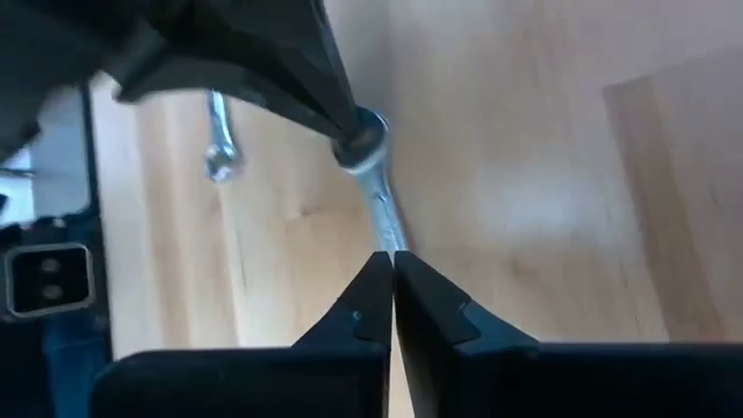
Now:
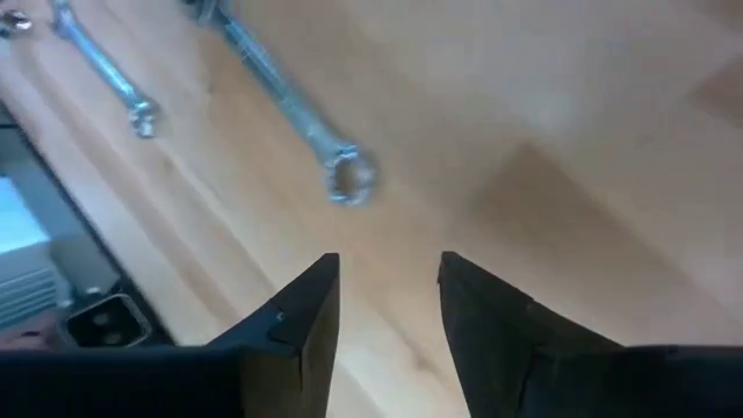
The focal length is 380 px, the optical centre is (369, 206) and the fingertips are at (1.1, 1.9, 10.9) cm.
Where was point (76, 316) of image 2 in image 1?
[25, 252]
